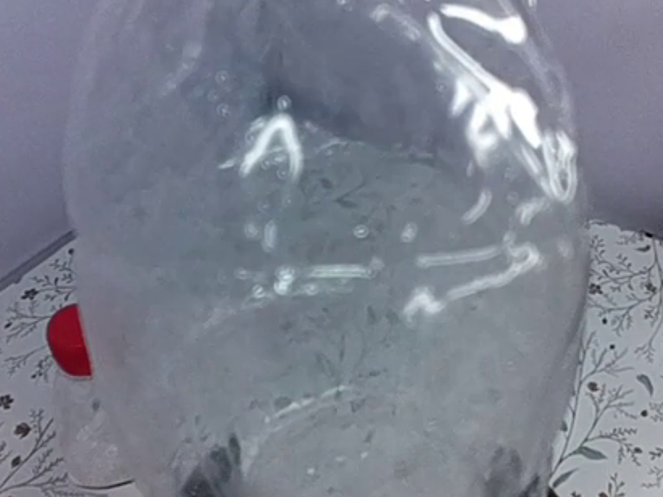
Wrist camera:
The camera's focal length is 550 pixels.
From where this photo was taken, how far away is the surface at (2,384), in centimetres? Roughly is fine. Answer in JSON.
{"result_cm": 45}
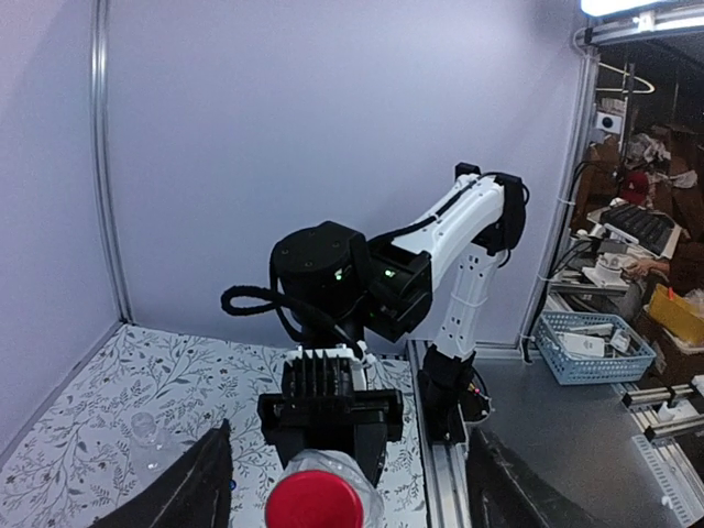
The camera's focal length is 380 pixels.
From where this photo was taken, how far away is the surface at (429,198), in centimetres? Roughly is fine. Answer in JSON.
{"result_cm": 73}
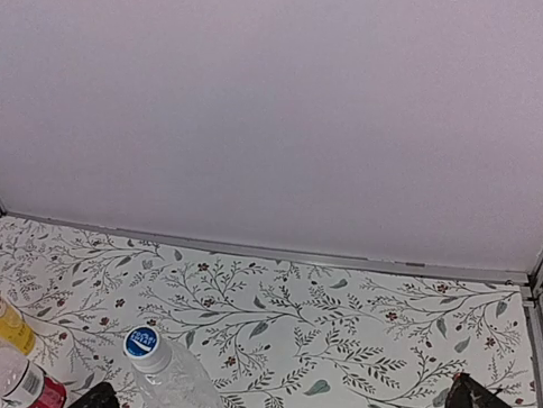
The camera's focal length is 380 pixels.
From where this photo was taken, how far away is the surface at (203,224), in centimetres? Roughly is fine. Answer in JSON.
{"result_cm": 64}
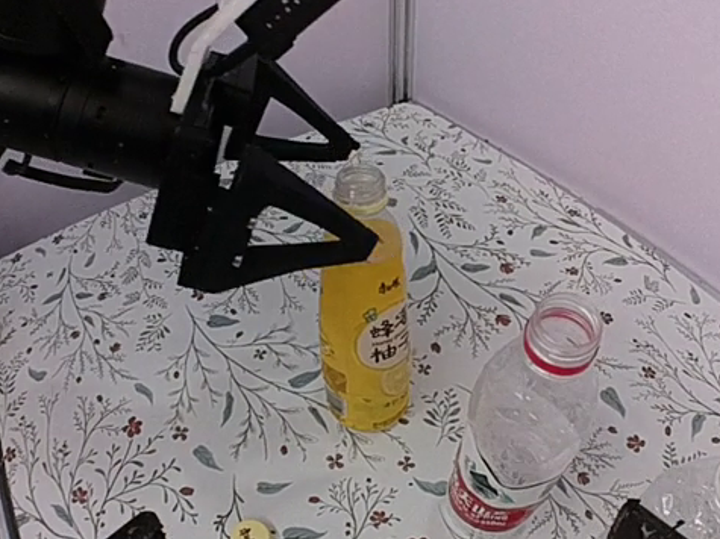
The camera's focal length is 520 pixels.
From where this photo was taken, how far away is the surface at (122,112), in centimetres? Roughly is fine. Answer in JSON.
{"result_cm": 20}
